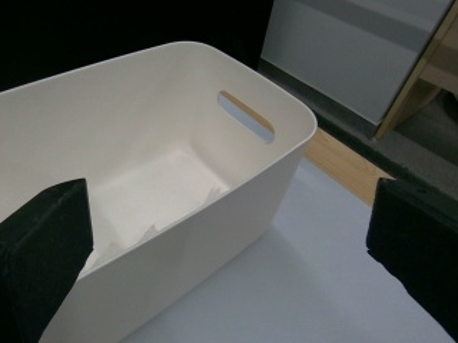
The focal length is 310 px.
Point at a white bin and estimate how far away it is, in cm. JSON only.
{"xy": [126, 123], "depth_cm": 34.4}
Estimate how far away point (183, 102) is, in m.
0.365
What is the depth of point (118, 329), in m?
0.226
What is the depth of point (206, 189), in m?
0.376
